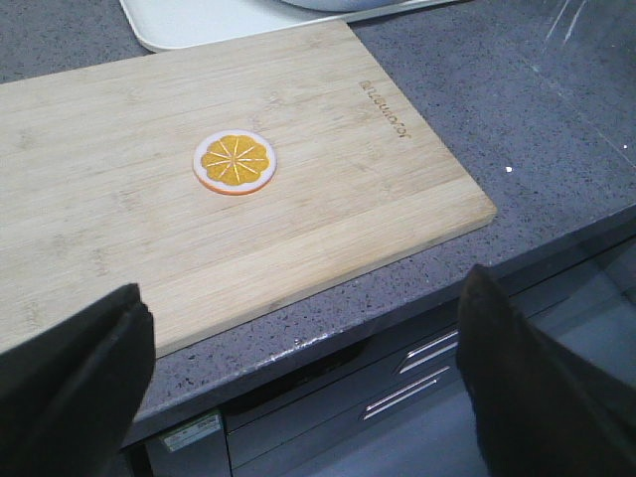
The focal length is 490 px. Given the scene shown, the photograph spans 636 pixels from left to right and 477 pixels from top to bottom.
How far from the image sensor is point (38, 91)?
358mm

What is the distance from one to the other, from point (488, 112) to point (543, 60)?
4.00 inches

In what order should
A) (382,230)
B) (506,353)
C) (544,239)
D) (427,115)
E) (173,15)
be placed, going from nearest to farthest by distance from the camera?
(506,353), (382,230), (544,239), (427,115), (173,15)

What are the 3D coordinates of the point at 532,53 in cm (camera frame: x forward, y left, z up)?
(47.1, -20.5, 15.6)

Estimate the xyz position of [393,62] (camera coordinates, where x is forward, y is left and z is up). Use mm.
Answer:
(448, -68, 141)

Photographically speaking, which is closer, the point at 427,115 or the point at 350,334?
the point at 350,334

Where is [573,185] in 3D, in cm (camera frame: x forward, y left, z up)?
(38.2, -19.8, 2.4)

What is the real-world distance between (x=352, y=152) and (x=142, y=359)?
0.283m

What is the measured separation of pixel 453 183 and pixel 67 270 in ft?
0.856

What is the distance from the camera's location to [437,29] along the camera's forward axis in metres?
0.481

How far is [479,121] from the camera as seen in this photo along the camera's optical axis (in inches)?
16.24

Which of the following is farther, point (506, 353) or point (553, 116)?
point (553, 116)

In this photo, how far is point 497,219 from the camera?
1.174 ft

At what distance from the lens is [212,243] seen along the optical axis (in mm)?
306

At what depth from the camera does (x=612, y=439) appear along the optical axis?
0.064 meters

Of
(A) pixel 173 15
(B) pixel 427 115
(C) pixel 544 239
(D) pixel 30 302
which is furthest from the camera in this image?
(A) pixel 173 15

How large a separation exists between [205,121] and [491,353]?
0.311 meters

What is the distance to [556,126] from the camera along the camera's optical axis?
415 millimetres

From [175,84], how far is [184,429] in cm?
26.3

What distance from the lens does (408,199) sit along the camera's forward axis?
345 mm

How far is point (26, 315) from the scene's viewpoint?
0.268 meters

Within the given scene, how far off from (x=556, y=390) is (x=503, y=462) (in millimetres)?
22

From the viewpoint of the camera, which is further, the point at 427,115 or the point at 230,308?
the point at 427,115
